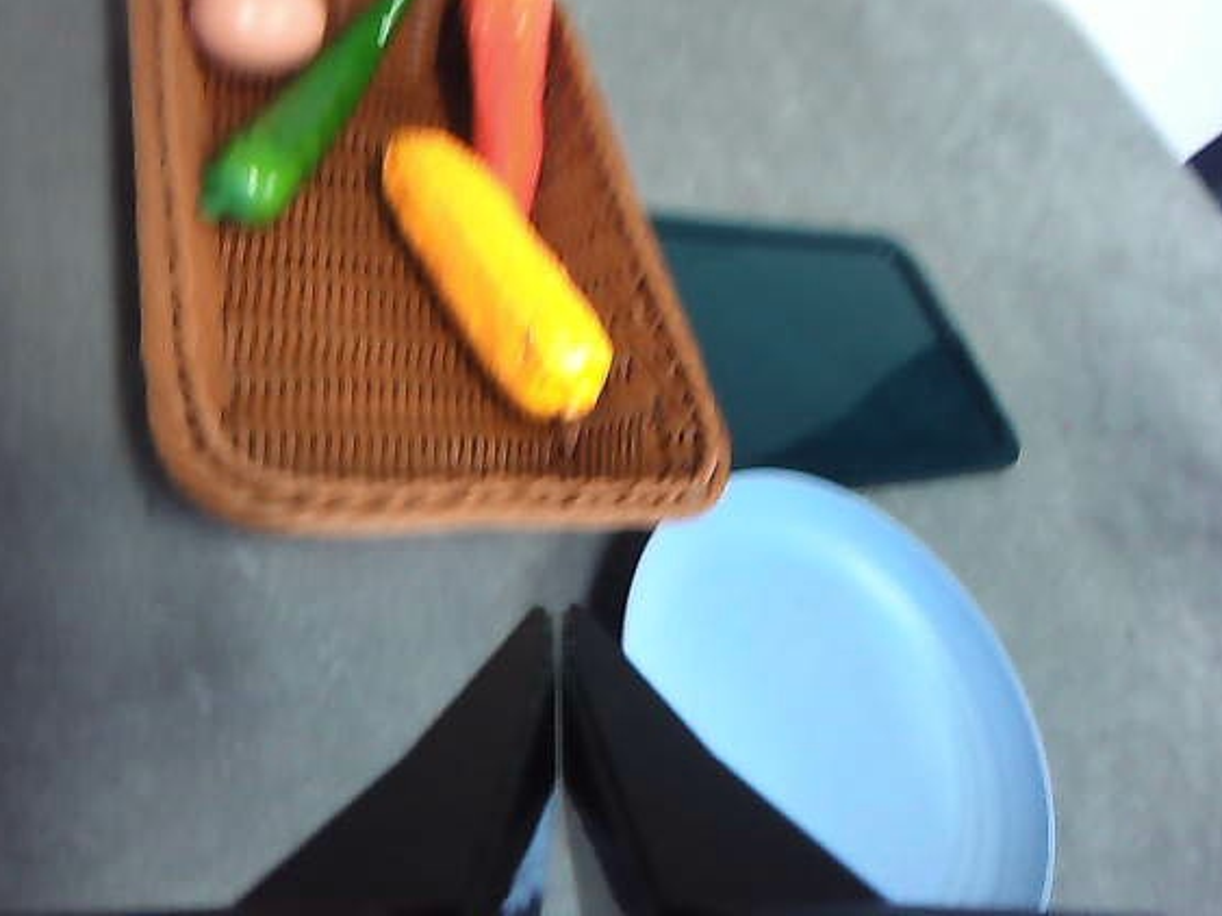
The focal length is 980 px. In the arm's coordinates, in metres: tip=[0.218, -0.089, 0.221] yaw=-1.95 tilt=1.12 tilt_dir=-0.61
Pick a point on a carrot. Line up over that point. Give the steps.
Carrot: at (506, 48)
Spot straight below the gripper: below the image
Gap right in the image ≈ 0.028 m
Gap up in the image ≈ 0.340 m
Image right, in the arm's axes = (cos(yaw), sin(yaw)) = (cos(-1.95), sin(-1.95)) = (-0.370, -0.929)
Image up, in the arm's axes = (-sin(yaw), cos(yaw)) = (0.929, -0.370)
Move = gap right × image right + gap up × image up = 0.028 × (-0.370, -0.929) + 0.340 × (0.929, -0.370) = (0.306, -0.152) m
Goal = tip + move = (0.218, -0.089) + (0.306, -0.152) = (0.524, -0.241) m
Distance to move = √(0.306² + (-0.152)²) = 0.342 m
Lined up before moving (within 0.02 m)? 0.342 ≥ 0.02, so no
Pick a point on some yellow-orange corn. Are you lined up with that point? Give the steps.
Yellow-orange corn: at (493, 274)
Spot straight below the gripper: below the image
Gap right in the image ≈ 0.036 m
Gap up in the image ≈ 0.220 m
Image right, in the arm's axes = (cos(yaw), sin(yaw)) = (cos(-1.95), sin(-1.95)) = (-0.370, -0.929)
Image up, in the arm's axes = (-sin(yaw), cos(yaw)) = (0.929, -0.370)
Move = gap right × image right + gap up × image up = 0.036 × (-0.370, -0.929) + 0.220 × (0.929, -0.370) = (0.191, -0.115) m
Goal = tip + move = (0.218, -0.089) + (0.191, -0.115) = (0.409, -0.204) m
Distance to move = √(0.191² + (-0.115)²) = 0.223 m
Lined up (within 0.02 m)? 0.223 ≥ 0.02, so no
